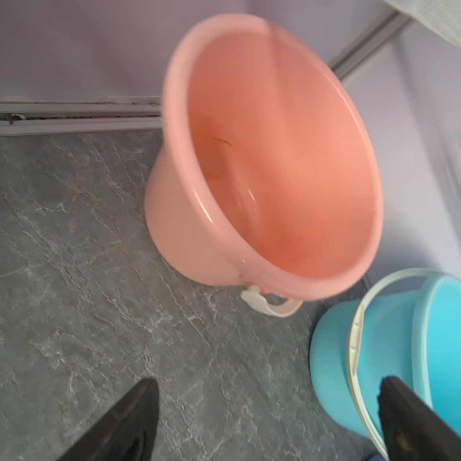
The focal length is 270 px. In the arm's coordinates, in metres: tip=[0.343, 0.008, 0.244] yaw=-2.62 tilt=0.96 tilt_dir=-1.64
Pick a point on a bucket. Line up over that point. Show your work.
Bucket: at (264, 206)
Spot straight below the gripper: (115, 347)
Offset right in the image: about 0.168 m
Offset up in the image: about 0.176 m
Image right, in the arm's axes = (cos(yaw), sin(yaw)) = (cos(-2.62), sin(-2.62)) = (-0.867, -0.498)
Image up, in the arm's axes = (-sin(yaw), cos(yaw)) = (0.498, -0.867)
Move = offset right * image right + offset up * image up = 0.168 * (-0.867, -0.498) + 0.176 * (0.498, -0.867) = (-0.058, -0.236) m
Target = tip + move = (0.343, 0.008) + (-0.058, -0.236) = (0.285, -0.228) m
Length of the move = sqrt((-0.058)^2 + (-0.236)^2) = 0.243 m
Already lined up (within 0.02 m)? 0.243 >= 0.02, so no
